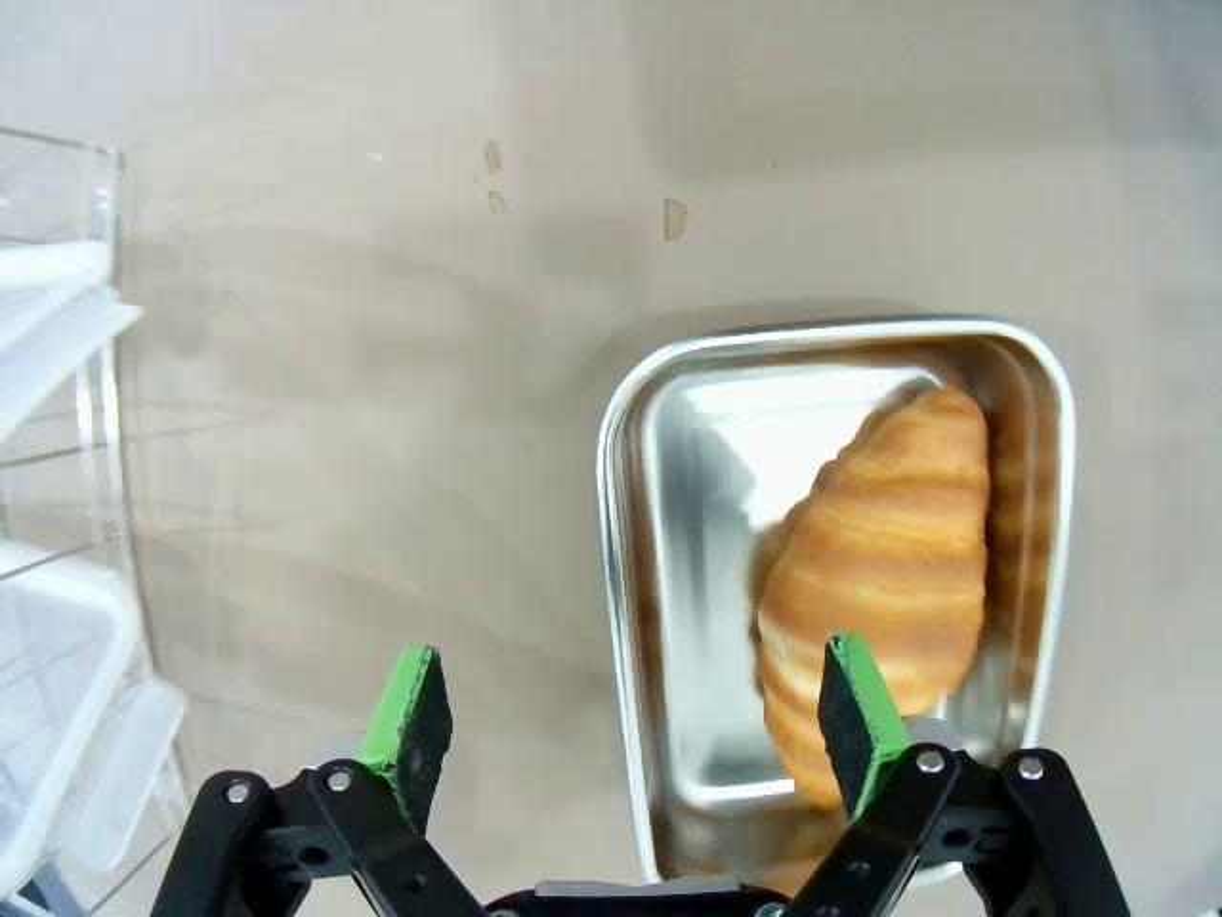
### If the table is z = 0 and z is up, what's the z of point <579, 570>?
Its height is 0 mm.

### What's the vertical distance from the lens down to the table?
It's 212 mm up.

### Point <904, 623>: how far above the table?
It's 43 mm up.

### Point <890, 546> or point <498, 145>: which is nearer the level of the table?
Point <498, 145> is lower.

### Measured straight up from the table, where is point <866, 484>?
It's 23 mm up.

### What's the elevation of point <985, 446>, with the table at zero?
Its height is 24 mm.

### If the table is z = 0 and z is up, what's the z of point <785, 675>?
Its height is 31 mm.

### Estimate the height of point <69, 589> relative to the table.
Its height is 44 mm.

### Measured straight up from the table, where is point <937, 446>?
It's 27 mm up.

